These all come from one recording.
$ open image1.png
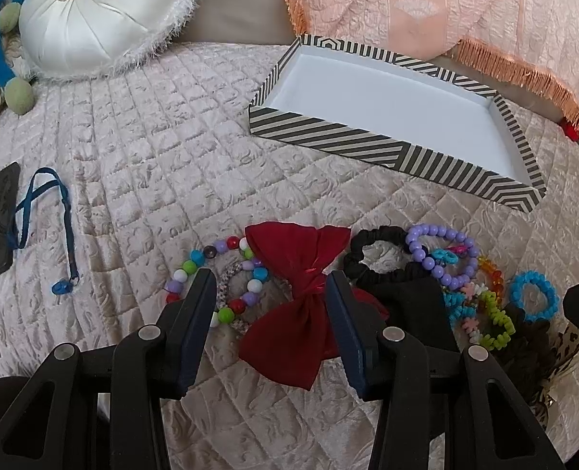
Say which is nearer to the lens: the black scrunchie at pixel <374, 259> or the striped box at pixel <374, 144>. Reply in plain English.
It looks like the black scrunchie is nearer.
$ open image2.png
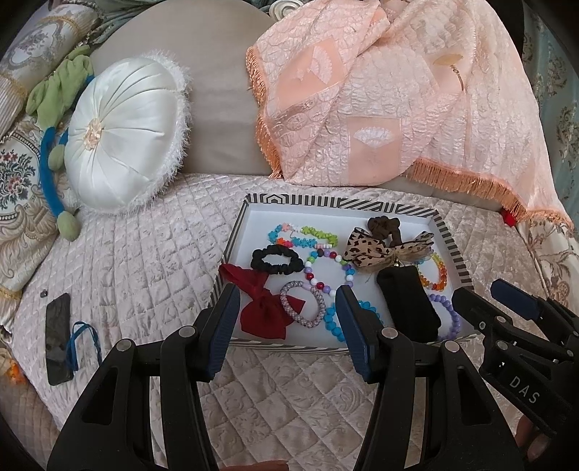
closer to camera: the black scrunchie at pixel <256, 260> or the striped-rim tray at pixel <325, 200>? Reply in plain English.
Going with the black scrunchie.
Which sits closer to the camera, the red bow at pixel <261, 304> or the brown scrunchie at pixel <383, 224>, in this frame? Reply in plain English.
Closer: the red bow
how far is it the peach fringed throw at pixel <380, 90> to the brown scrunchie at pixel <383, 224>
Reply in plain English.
Roughly 0.250 m.
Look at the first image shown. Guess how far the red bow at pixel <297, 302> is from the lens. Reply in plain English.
Roughly 0.171 m from the viewpoint.
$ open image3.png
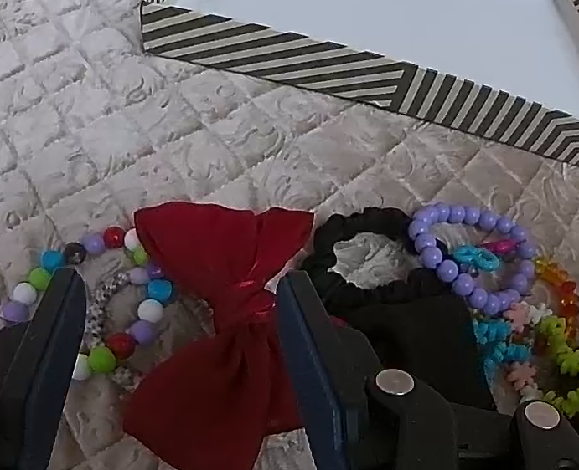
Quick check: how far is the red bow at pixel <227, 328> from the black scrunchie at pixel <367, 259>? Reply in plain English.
The distance is about 0.080 m.
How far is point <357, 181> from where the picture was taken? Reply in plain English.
That's 0.257 m.
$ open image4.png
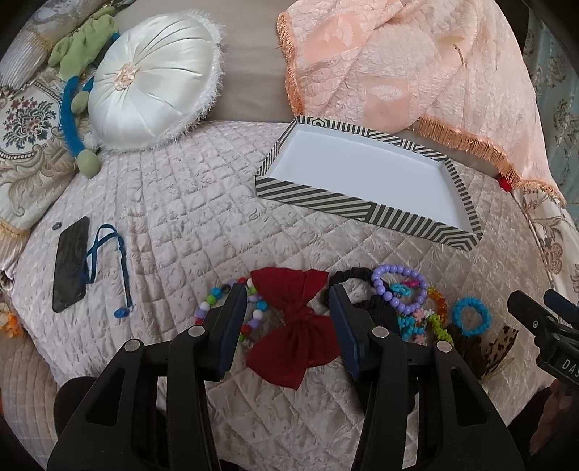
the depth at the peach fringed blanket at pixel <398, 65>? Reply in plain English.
Depth: 0.327 m.
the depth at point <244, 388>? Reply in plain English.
I'd say 0.156 m.
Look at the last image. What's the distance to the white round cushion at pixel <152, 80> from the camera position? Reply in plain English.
Around 0.310 m.
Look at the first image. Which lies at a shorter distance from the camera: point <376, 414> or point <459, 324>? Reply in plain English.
That would be point <376, 414>.
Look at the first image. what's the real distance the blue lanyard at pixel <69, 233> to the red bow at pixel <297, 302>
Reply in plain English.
~0.189 m
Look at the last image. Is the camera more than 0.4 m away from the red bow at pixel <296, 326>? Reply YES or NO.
NO
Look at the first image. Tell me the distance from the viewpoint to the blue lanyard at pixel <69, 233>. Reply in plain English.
I'd say 0.195 m.
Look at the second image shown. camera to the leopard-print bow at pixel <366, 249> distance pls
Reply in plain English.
Close to 0.272 m.
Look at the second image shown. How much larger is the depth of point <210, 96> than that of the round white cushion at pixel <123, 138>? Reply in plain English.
My estimate is 0.086 m.
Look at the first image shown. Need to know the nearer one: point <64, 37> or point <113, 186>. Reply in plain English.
That would be point <113, 186>.
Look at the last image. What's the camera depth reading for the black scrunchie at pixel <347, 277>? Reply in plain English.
The camera is 0.220 m from the black scrunchie at pixel <347, 277>.
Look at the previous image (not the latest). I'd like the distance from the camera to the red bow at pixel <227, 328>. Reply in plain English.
I'd say 0.180 m.
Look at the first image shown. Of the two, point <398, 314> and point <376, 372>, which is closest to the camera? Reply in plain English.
The nearer one is point <376, 372>.
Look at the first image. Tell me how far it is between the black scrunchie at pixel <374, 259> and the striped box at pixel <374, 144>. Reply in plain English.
About 0.106 m apart.
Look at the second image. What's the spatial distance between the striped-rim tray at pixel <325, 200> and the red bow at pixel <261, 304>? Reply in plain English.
I'd say 0.194 m.
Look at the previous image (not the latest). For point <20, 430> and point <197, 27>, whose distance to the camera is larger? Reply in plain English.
My answer is point <197, 27>.
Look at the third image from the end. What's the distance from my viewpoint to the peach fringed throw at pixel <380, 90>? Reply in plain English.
Roughly 0.318 m from the viewpoint.
